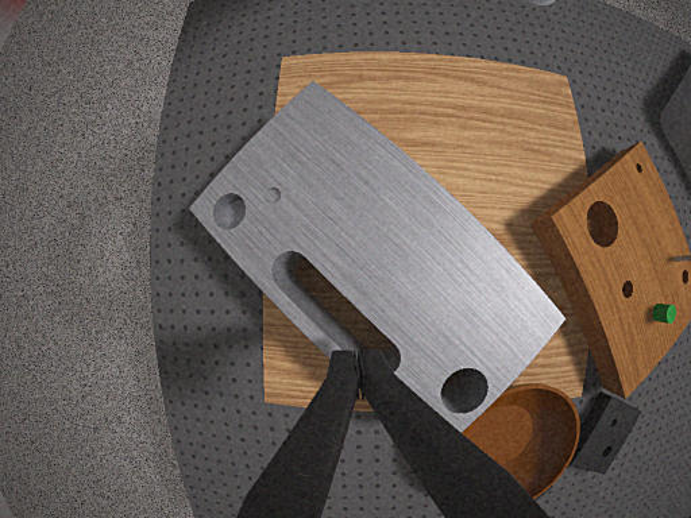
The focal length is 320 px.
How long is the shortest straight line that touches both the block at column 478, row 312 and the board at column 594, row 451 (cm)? 12.0
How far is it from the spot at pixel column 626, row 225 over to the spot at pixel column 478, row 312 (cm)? 15.3
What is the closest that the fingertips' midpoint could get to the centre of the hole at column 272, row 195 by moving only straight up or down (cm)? 9.7
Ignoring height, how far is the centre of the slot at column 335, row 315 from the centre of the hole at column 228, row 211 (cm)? 8.6
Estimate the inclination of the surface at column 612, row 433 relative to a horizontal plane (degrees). 1
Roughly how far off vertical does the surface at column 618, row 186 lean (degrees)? 90
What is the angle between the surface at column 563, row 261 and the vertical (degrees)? 0
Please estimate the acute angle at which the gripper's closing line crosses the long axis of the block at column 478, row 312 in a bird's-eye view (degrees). 45
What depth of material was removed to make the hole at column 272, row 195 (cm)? 0.4
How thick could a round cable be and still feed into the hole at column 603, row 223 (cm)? 3.4
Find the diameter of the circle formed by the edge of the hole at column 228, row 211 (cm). 2.2
